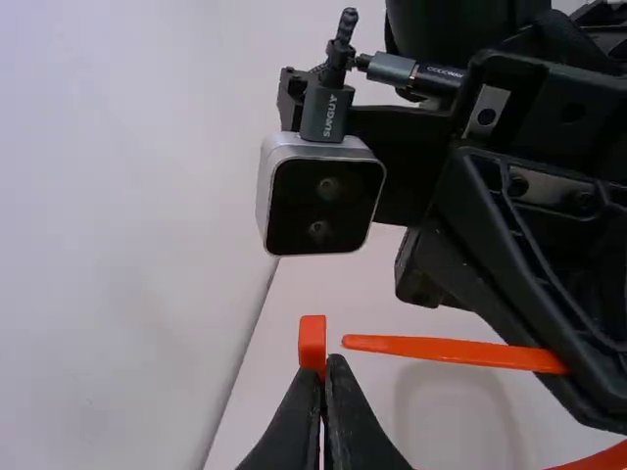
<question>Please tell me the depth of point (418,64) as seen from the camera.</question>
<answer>166 mm</answer>
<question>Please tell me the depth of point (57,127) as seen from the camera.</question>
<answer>398 mm</answer>
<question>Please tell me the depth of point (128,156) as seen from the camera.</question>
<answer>495 mm</answer>
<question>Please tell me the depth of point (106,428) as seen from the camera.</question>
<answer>390 mm</answer>
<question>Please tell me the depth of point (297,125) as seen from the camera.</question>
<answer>145 mm</answer>
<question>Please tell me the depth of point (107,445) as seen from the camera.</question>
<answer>387 mm</answer>
